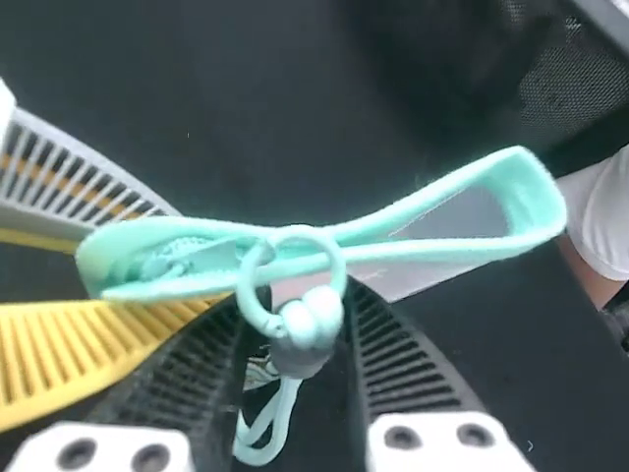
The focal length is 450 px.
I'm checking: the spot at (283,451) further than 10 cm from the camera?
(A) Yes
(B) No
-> A
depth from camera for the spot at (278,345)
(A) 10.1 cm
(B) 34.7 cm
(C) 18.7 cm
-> A
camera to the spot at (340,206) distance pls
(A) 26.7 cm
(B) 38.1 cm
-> B
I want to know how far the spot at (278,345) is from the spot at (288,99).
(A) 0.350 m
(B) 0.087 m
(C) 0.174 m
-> A
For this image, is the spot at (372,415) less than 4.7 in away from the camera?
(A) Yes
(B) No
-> A
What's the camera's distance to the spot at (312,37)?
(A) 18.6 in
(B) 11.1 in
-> A
